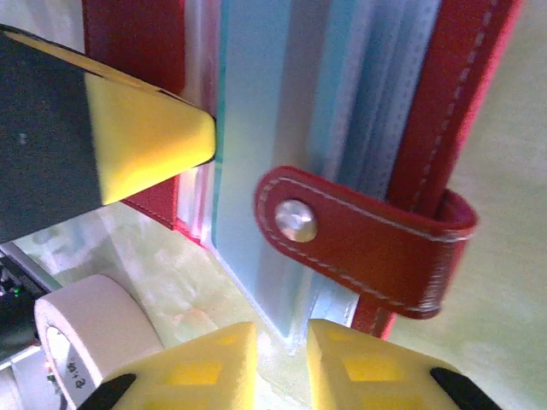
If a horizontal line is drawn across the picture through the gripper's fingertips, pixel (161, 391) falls below it.
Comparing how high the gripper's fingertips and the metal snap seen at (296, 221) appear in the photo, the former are lower.
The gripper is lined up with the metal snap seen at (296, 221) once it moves 0.003 meters right and 0.037 meters up.
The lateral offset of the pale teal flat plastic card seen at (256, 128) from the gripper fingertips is 0.007 meters left.
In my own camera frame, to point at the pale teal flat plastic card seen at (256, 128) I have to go up.
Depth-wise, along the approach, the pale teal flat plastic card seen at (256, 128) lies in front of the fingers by 0.025 meters.
